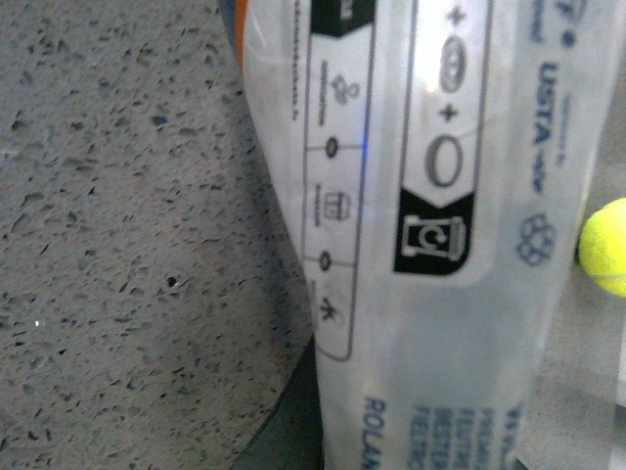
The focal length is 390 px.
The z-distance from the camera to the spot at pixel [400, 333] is 6.3 cm.
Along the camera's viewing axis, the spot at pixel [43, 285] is 9.0 cm out.
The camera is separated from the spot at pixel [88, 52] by 9.2 cm.
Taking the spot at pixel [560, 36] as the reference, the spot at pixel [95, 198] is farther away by 4.0 cm.
